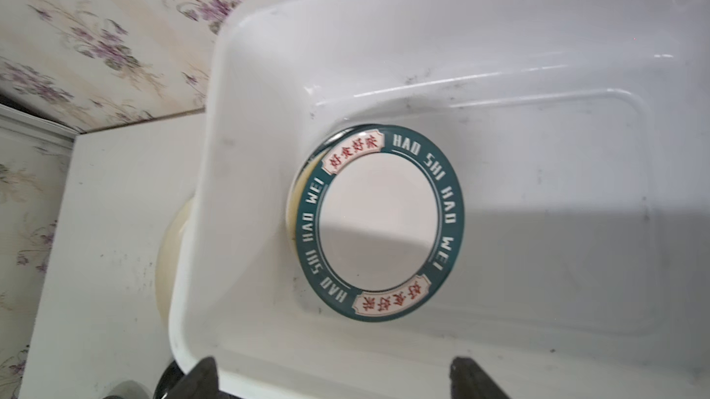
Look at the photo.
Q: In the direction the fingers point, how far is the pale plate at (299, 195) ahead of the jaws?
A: About 26.9 cm along the axis.
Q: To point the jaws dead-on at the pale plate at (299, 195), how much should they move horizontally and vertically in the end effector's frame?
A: Move 3.1 cm left and 9.0 cm down.
